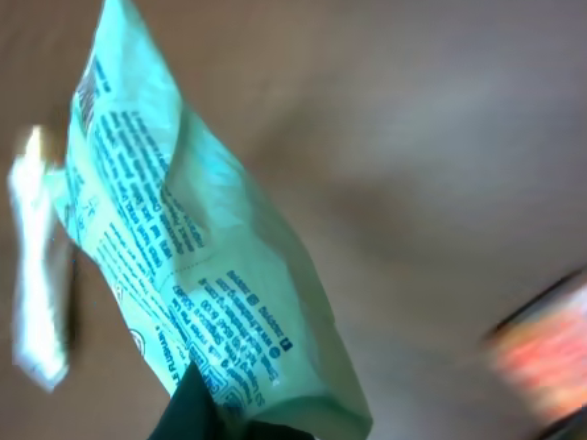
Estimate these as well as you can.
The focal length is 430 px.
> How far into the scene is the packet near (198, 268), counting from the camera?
3.3 in
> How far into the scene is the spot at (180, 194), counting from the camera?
3.5 in
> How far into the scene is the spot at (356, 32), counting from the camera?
12.1 in
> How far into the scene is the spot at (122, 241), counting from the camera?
3.5 in
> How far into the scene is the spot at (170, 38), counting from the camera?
13.3 in
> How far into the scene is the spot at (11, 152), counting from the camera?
14.9 in
